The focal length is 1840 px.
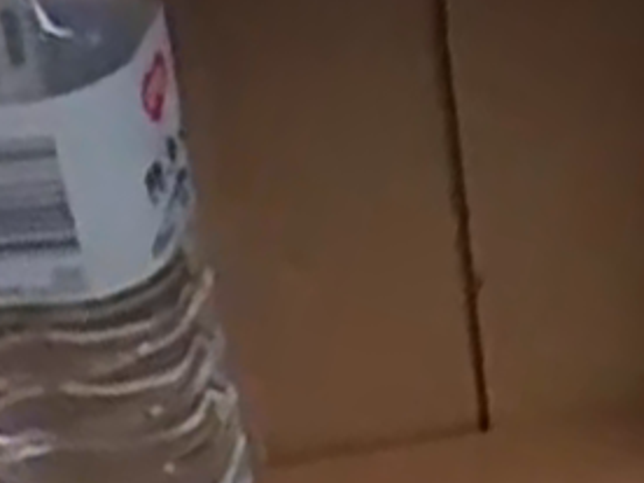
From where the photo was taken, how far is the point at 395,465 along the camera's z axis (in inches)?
20.08

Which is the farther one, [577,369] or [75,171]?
[577,369]

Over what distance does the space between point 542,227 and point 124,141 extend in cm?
17.1

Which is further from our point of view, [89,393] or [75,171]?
[89,393]

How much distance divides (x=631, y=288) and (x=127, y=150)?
0.208m

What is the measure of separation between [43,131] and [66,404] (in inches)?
3.06

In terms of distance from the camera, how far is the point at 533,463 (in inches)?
19.59

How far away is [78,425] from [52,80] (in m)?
0.083

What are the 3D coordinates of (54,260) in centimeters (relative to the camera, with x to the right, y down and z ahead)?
(-5.8, 0.4, 40.2)

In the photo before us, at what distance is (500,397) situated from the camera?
20.72 inches

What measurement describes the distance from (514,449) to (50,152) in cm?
18.0

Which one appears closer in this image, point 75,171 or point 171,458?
point 75,171

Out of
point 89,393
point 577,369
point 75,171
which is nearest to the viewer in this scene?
point 75,171

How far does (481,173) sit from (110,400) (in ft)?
0.453

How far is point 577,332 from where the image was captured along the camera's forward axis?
22.85 inches

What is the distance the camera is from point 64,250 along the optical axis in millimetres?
400

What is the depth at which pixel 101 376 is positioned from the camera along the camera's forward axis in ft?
1.419

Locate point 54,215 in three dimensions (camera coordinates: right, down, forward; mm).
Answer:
(-57, -6, 395)

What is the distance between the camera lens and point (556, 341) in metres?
0.587

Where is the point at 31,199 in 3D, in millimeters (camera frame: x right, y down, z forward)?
(-62, -9, 393)

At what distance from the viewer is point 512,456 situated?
0.505 m

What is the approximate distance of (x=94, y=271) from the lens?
40.2 centimetres

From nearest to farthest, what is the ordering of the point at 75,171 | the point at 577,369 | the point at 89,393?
the point at 75,171 < the point at 89,393 < the point at 577,369
